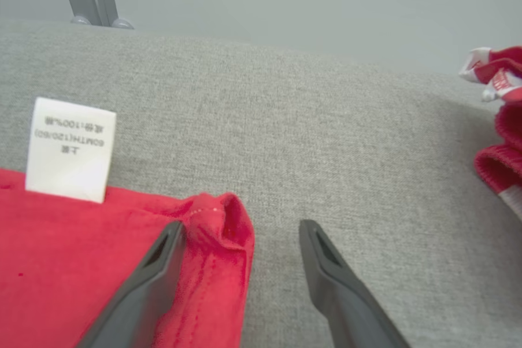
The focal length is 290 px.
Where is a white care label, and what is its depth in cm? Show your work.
Location: (70, 148)
Edge pixels: (61, 195), (77, 104)
Apparent size = sqrt((77 - 61)^2 + (195 - 104)^2) = 92 px
Physical size ≈ 3.2 cm
Depth = focal length * physical size / apparent size = 290 * 3.2 / 92 = 10.1 cm
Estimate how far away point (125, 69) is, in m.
0.168
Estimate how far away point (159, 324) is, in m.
0.084
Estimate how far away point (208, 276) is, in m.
0.093
